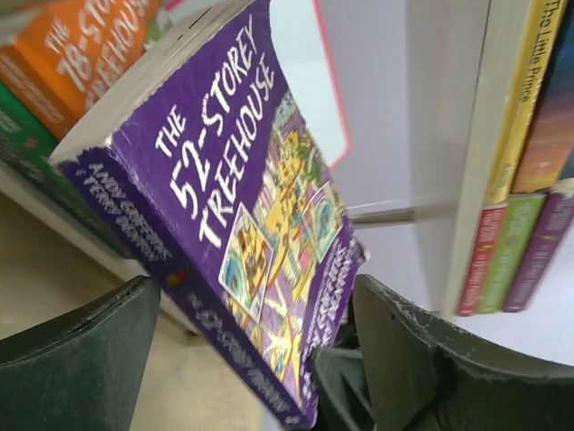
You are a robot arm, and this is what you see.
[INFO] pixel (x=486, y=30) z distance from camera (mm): 159
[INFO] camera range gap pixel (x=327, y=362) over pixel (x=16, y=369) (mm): 170
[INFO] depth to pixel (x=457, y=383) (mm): 67
